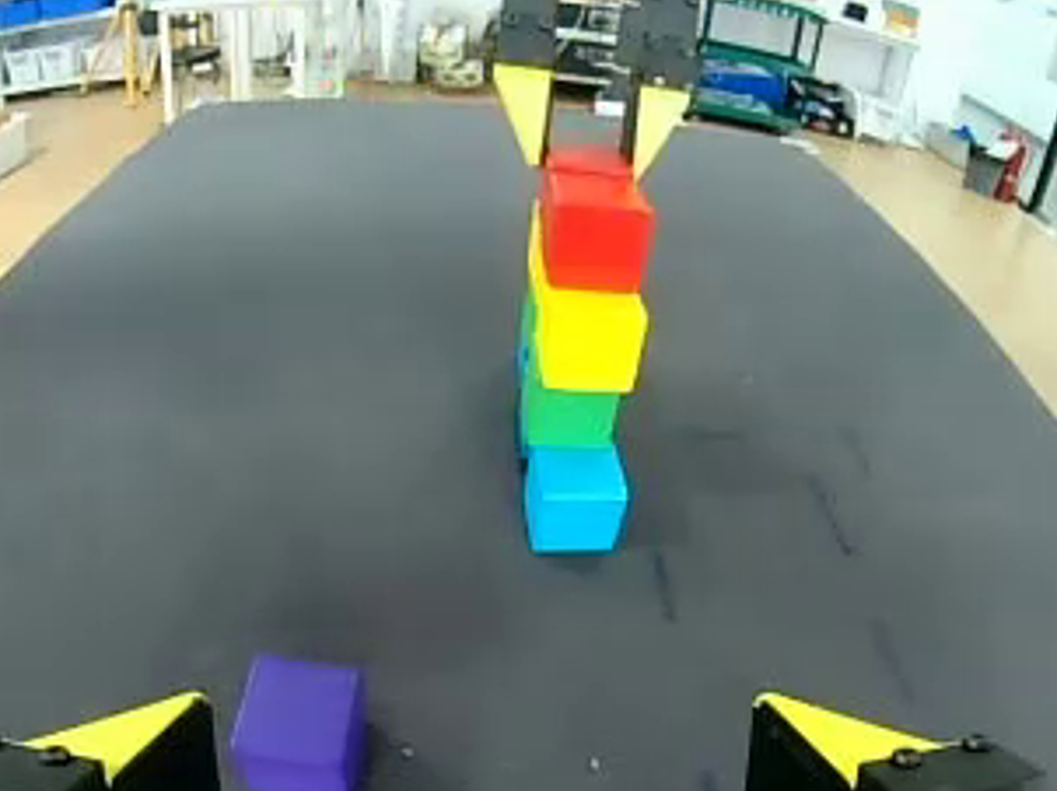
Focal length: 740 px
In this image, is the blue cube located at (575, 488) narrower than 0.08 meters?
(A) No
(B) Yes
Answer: B
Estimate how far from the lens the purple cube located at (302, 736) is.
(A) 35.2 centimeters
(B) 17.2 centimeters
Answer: B
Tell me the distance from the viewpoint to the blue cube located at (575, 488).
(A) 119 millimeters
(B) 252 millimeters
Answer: B
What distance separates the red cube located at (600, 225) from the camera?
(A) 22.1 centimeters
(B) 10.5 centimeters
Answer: A
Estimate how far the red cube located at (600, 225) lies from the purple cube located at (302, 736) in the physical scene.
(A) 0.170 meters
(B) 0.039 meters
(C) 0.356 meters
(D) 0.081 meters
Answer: A
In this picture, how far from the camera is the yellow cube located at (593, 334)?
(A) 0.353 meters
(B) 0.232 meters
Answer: B
